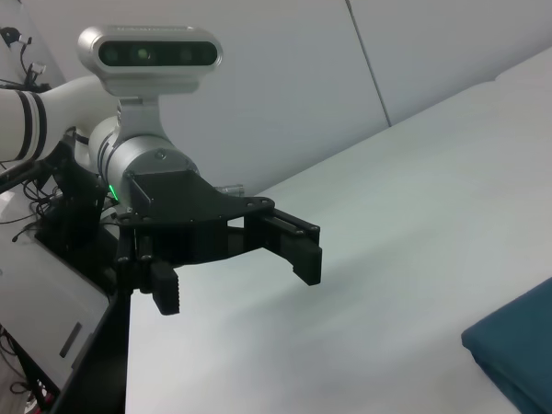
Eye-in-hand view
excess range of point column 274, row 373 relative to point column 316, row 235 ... 13.5 cm
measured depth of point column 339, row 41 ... 81.0 cm
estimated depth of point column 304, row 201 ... 74.3 cm
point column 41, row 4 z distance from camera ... 71.0 cm
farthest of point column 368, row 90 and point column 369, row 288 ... point column 368, row 90
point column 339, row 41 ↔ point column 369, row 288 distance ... 44.0 cm
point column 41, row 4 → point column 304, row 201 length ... 41.4 cm
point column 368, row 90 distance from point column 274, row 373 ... 52.1 cm
